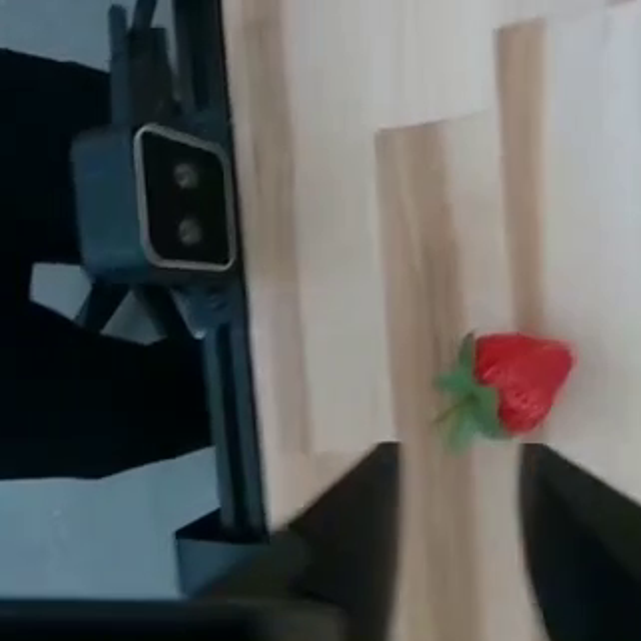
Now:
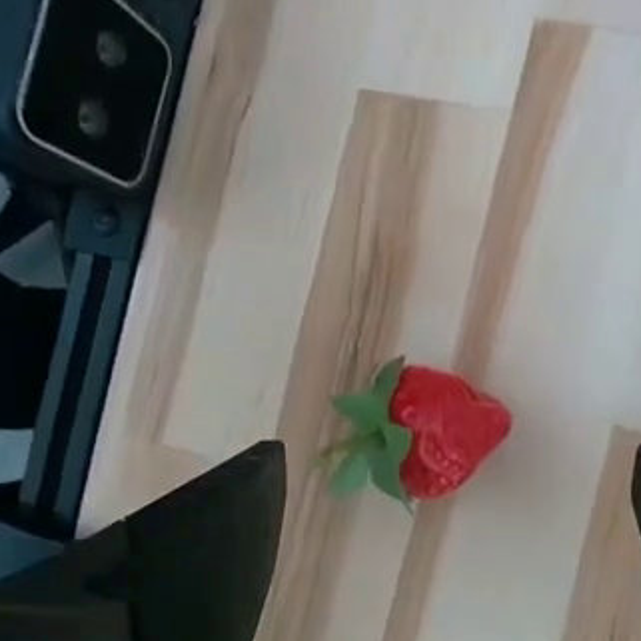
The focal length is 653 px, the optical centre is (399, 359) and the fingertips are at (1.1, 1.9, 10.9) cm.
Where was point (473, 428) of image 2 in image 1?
[544, 369]
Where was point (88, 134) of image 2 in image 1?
[190, 244]
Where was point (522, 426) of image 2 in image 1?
[583, 353]
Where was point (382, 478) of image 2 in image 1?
[486, 427]
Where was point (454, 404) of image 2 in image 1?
[524, 356]
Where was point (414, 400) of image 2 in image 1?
[492, 362]
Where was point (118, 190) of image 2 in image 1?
[218, 274]
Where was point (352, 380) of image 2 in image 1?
[440, 360]
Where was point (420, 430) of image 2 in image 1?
[503, 383]
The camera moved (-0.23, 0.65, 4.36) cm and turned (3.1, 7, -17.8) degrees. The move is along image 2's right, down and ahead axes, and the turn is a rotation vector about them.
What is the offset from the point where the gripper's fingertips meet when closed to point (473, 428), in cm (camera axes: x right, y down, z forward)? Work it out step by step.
Match in image 1: (544, 369)
Lens distortion: small
Corrected for the turn = (544, 369) rotated by (-3.1, -7, 17.8) degrees = (449, 434)
Parallax in x = 449 - 473 = -24 px
Pixels from centre = 449 - 399 = 50 px
Depth = (focal length · move right - pixels from centre · move ahead) / parallax = (653 · (-0.23) - 50 · 4.36) / (-24) = (-150.19 - 218) / (-24) = -368.19 / (-24) = 15.3 cm
Right of the camera = (x - centre x) · depth / focal length = (473 - 399) · 15.3 / 653 = 1.7 cm
Down from the camera = (y - centre y) · depth / focal length = (428 - 359) · 15.3 / 653 = 1.6 cm
From the fingertips = (right, down, depth) - fingertips = (1.7, 1.6, 15.3) - (1.1, 1.9, 10.9) = (0.6, -0.3, 4.4) cm
Would closing now pinch that exact spot? no
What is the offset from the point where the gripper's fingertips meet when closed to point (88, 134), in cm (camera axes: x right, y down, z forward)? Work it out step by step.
Match in image 1: (190, 244)
Lens distortion: small
Corrected for the turn = (190, 244) rotated by (-3.1, -7, 17.8) degrees = (144, 203)
Parallax in y = 203 - 134 = 69 px
Pixels from centre = 203 - 359 = -156 px
Depth = (focal length · move down - pixels from centre · move ahead) / parallax = (653 · 0.65 - (-156) · 4.36) / 69 = (424.45 - (-680.16)) / 69 = 1104.61 / 69 = 16.0 cm
Right of the camera = (x - centre x) · depth / focal length = (88 - 399) · 16.0 / 653 = -7.6 cm
Down from the camera = (y - centre y) · depth / focal length = (134 - 359) · 16.0 / 653 = -5.5 cm
From the fingertips = (right, down, depth) - fingertips = (-7.6, -5.5, 16.0) - (1.1, 1.9, 10.9) = (-8.7, -7.4, 5.1) cm
Would closing now pinch that exact spot? no
